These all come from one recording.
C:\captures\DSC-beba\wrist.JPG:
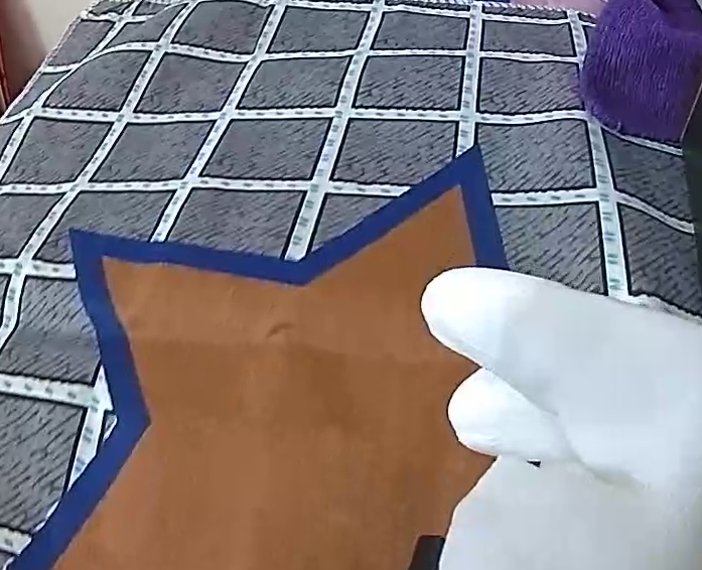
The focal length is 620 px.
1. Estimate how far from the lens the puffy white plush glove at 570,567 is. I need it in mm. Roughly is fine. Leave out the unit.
62
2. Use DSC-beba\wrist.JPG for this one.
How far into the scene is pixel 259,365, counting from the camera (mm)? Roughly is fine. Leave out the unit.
148
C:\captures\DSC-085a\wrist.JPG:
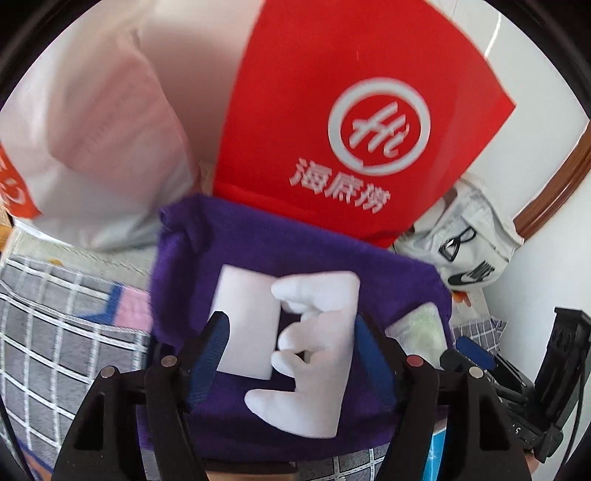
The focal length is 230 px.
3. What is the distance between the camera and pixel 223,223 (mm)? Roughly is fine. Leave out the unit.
205
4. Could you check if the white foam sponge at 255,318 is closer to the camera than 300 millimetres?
Yes.
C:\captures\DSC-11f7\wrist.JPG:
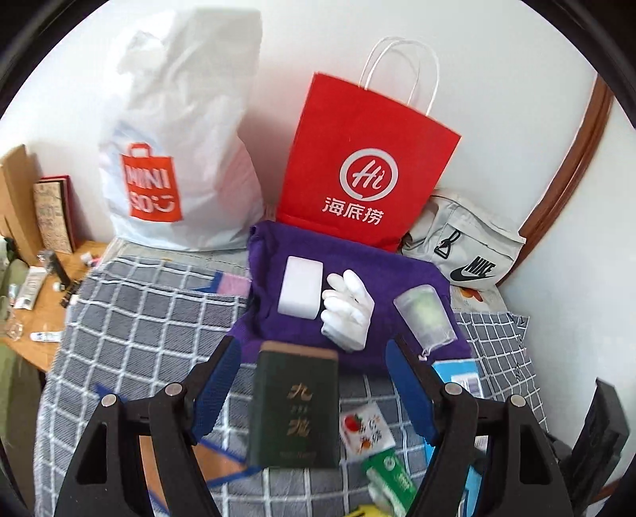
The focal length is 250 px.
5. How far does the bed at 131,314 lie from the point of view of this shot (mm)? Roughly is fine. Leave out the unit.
243
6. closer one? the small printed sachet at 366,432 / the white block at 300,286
small printed sachet
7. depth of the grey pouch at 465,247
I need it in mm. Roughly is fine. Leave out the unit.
413
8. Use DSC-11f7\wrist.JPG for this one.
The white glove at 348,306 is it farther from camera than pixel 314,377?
Yes.
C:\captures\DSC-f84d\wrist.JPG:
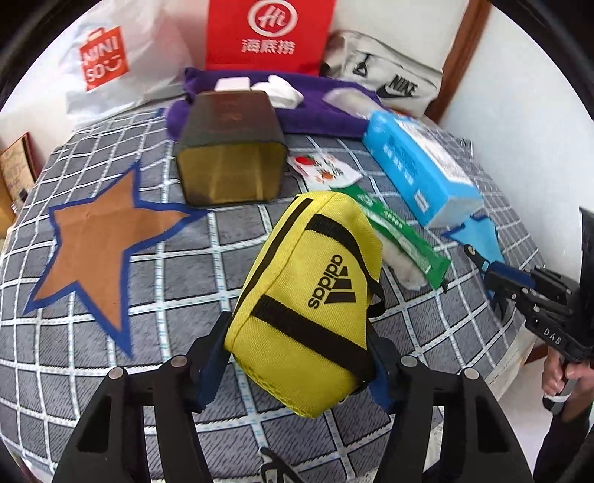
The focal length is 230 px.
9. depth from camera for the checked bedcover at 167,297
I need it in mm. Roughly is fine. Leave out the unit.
131
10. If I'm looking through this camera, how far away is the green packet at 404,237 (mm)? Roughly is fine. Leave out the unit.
168
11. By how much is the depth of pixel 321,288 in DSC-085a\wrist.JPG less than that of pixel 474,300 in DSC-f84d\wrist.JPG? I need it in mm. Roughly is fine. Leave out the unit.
32
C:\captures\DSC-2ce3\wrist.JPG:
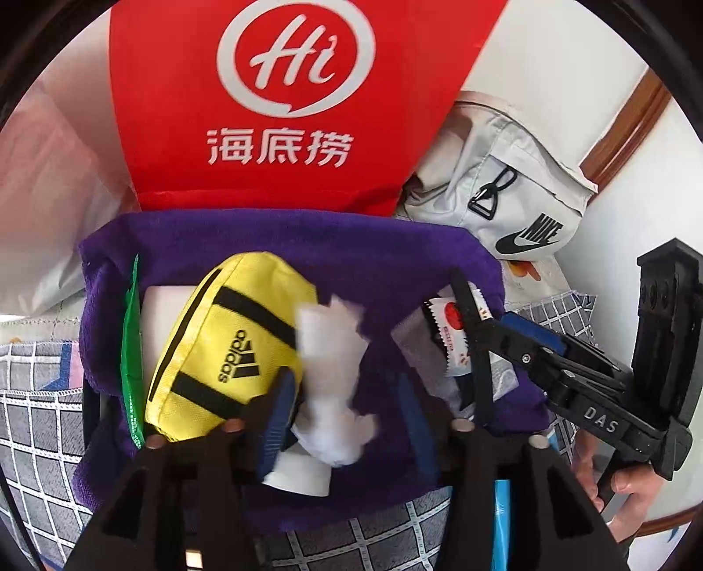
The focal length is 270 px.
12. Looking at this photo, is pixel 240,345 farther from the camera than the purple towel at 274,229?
No.
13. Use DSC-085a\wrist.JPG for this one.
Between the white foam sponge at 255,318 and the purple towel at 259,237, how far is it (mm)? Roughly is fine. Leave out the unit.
89
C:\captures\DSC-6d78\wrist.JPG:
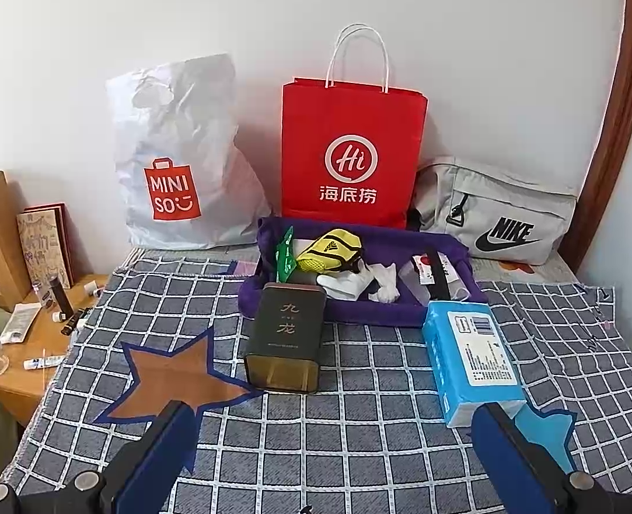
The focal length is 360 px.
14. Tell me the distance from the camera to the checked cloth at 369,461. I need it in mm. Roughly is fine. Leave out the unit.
316
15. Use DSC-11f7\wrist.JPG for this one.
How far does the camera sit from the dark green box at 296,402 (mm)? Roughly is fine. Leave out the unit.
193
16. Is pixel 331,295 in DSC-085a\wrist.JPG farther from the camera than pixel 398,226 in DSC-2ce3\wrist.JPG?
No.
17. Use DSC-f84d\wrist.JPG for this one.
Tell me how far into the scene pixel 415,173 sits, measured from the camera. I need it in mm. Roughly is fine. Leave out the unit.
204
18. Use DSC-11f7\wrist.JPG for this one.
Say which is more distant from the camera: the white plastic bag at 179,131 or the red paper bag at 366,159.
red paper bag
